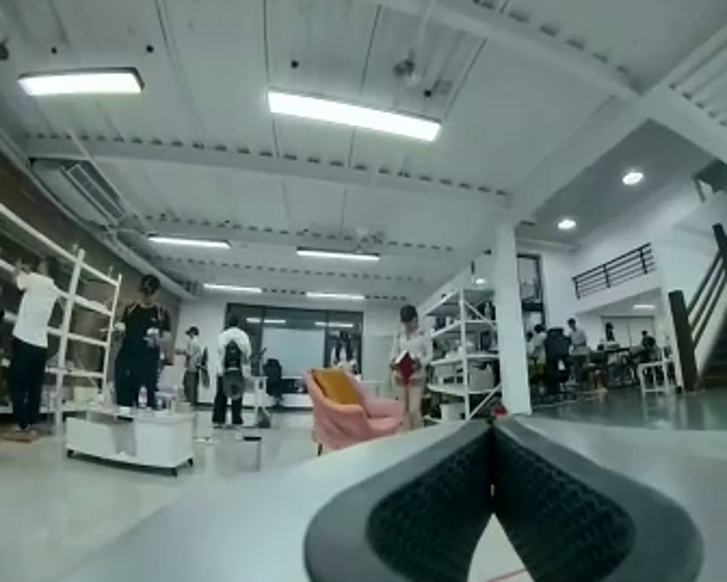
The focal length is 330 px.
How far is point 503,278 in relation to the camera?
12.288 feet

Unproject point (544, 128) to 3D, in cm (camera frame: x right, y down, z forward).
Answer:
(158.2, -153.0, 246.8)

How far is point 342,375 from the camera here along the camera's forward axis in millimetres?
3034

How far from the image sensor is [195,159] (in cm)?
329.0

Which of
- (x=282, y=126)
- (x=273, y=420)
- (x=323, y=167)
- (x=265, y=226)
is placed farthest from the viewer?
(x=273, y=420)

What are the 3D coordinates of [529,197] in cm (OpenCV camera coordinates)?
(179.4, -105.0, 321.1)

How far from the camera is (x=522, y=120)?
242.1 centimetres

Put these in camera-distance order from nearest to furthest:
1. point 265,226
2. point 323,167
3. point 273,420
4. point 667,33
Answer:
1. point 667,33
2. point 323,167
3. point 265,226
4. point 273,420

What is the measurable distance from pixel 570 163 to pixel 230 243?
15.420 ft

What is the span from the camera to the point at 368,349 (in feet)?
19.622

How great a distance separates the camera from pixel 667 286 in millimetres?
2996

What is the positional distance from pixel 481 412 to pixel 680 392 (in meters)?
2.563

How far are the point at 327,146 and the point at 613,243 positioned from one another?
505.8 centimetres

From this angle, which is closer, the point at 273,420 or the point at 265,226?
the point at 265,226

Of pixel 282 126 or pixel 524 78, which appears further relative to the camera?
pixel 282 126

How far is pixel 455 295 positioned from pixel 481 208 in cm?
123.2

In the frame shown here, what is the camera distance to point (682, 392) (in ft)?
8.574

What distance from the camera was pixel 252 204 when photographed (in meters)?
4.491

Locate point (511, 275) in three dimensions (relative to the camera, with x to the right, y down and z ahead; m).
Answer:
(1.790, -0.170, 3.720)

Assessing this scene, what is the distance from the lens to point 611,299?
4.482 metres

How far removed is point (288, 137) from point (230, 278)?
374.2cm

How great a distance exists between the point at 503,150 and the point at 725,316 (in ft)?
14.052
